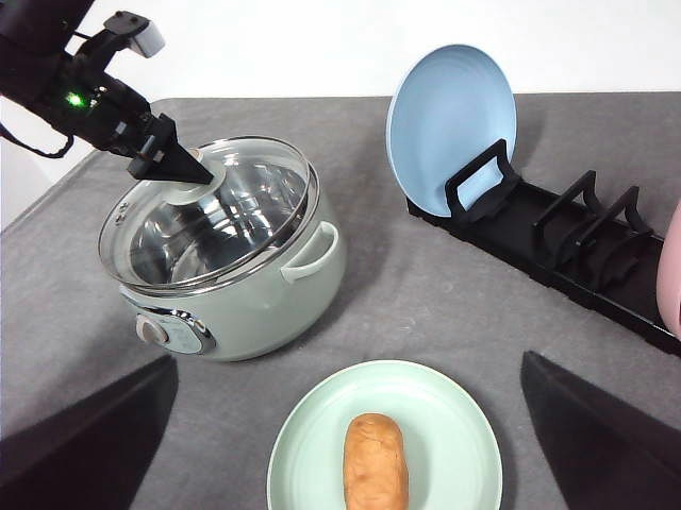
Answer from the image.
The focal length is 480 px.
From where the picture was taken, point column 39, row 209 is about 0.891 m away.
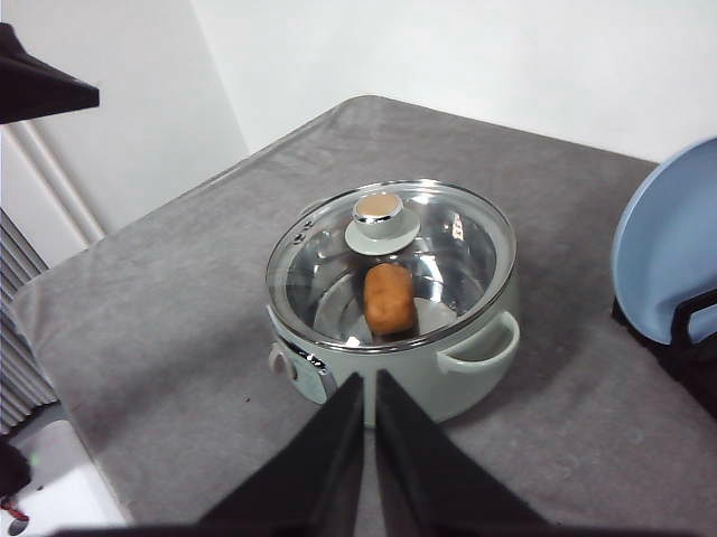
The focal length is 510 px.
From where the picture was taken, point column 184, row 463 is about 0.516 m away.
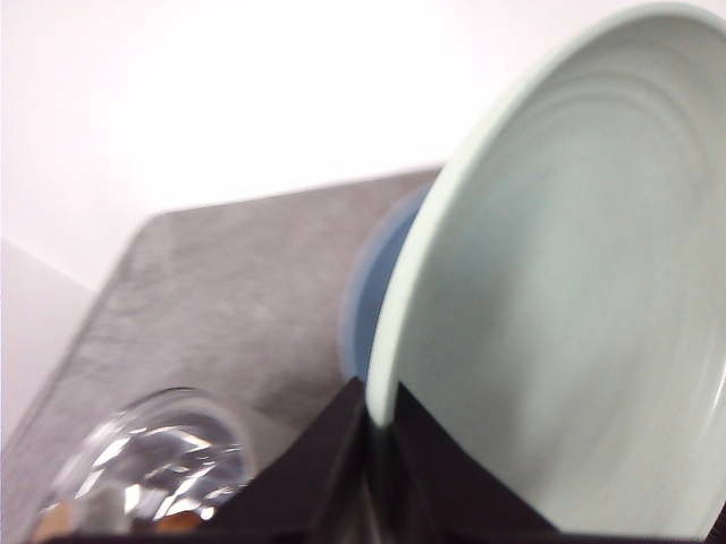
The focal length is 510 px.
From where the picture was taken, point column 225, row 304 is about 0.694 m away.
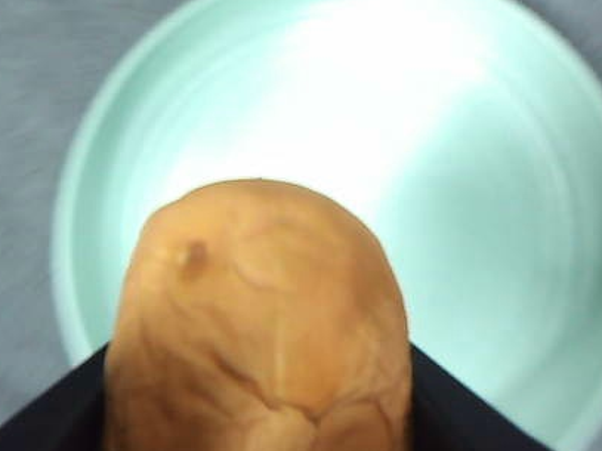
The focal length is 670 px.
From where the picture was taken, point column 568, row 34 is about 0.260 m away.
